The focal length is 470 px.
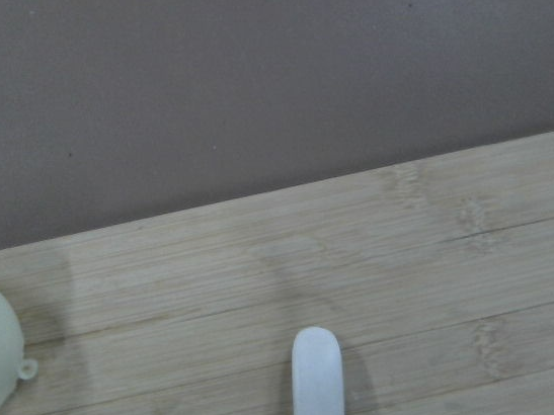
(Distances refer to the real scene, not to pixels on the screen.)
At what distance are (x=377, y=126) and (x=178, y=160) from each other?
87 mm

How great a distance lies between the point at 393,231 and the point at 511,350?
0.060 meters

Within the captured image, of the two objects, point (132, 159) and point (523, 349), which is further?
point (132, 159)

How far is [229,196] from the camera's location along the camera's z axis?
200mm

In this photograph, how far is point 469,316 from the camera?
17.4 centimetres

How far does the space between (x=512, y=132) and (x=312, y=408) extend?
142mm

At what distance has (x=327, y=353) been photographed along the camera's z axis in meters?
0.159

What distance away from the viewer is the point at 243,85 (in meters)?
0.208

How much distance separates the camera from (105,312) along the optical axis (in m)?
0.177

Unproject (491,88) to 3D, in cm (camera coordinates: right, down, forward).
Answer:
(9.4, -5.2, 20.6)

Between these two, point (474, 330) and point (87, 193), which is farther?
point (87, 193)

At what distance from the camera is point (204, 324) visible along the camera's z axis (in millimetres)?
176

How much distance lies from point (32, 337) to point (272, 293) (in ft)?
0.295

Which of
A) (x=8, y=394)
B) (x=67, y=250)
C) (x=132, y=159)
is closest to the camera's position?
(x=8, y=394)

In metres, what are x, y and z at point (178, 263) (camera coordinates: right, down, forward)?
(-0.037, 0.021, 0.180)

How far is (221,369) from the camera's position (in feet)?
0.567

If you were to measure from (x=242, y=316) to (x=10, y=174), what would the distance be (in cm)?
11.9

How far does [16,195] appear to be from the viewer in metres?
0.202

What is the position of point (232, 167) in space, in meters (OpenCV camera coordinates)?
(-0.019, -0.017, 0.202)

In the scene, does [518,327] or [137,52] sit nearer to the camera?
[518,327]

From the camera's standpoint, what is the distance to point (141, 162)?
203 millimetres

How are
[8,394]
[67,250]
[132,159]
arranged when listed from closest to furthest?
[8,394] → [67,250] → [132,159]
